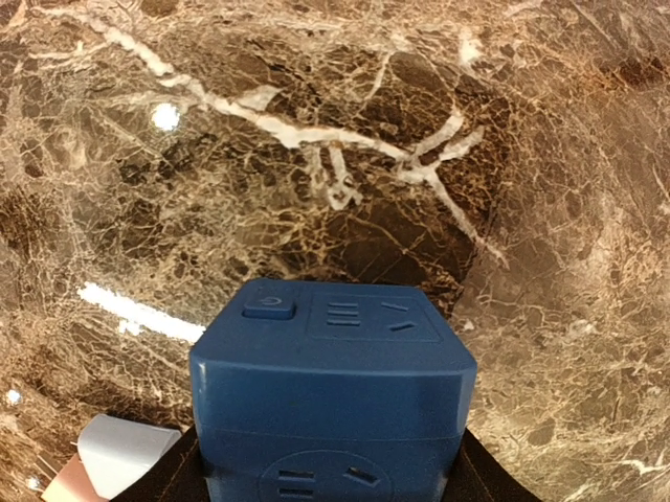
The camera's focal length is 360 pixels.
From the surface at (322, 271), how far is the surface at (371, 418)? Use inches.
2.5 inches.
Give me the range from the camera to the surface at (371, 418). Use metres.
0.065 metres.
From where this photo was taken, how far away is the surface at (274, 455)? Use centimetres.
6.7 centimetres.
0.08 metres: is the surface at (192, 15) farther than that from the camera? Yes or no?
Yes.
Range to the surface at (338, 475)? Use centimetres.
6.8 centimetres.
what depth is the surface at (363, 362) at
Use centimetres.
6.7 centimetres.
